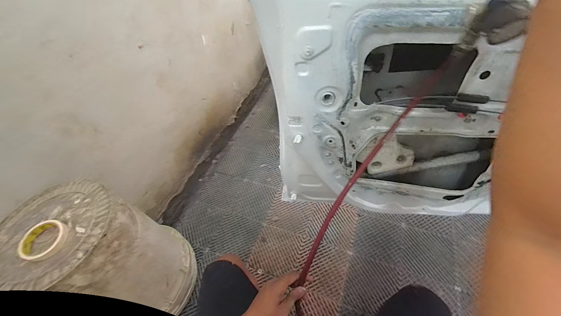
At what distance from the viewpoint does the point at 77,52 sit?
72.6cm

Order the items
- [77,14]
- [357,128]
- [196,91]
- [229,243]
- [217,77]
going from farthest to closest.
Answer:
[217,77] → [196,91] → [229,243] → [77,14] → [357,128]

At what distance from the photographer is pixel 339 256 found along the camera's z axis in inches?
39.33

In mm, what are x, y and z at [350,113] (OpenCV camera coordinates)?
(152, -96, 513)

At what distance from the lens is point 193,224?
1.125 meters

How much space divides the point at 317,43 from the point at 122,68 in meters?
0.828

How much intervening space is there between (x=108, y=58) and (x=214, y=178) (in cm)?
70.0

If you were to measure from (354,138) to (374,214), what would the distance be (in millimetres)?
692

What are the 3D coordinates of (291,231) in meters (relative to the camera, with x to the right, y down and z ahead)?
(0.050, 0.330, 1.070)

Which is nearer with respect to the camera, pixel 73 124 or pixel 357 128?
pixel 357 128

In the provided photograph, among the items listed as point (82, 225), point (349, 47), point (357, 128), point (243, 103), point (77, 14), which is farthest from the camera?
point (243, 103)

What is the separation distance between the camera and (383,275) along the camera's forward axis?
92.8 centimetres

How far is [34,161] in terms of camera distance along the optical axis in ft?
2.243

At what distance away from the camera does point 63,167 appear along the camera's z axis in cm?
75.0

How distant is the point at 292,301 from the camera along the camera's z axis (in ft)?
1.628

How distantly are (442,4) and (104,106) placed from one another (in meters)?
0.956

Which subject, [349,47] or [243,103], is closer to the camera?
[349,47]

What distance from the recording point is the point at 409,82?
1.873 feet

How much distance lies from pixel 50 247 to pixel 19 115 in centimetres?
40.3

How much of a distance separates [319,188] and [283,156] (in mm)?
167

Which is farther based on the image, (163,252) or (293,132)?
(163,252)

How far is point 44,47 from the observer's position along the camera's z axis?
2.062ft

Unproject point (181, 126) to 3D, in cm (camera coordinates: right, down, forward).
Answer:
(-51.6, -16.5, 123.9)
